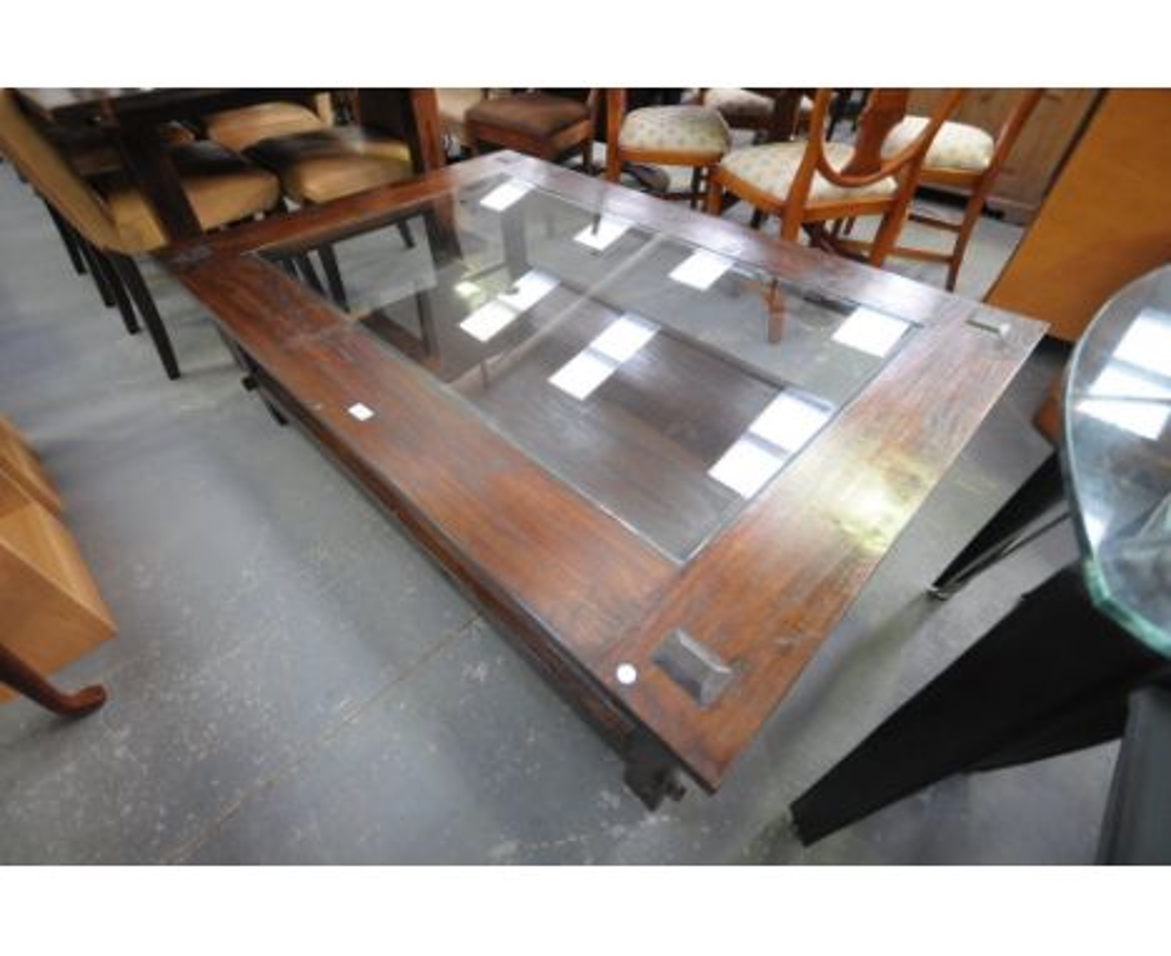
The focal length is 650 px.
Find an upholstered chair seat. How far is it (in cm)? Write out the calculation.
Position in the image: (203, 188)
Edge pixels: (108, 211), (273, 176)
Size in the image = √((273 - 108)² + (211 - 176)²) = 169 px
Physical size ≈ 41.7 cm
Distance = focal length × physical size / size in the image = 650 × 41.7 / 169 = 160.4 cm
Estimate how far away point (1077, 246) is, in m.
1.523
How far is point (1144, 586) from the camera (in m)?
0.615
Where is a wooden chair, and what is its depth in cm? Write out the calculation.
Position in the image: (834, 173)
Edge pixels: (709, 206), (954, 108)
Size in the image = √((954 - 709)² + (206 - 108)²) = 264 px
Physical size ≈ 64.0 cm
Distance = focal length × physical size / size in the image = 650 × 64.0 / 264 = 157.6 cm
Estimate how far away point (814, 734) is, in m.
1.079
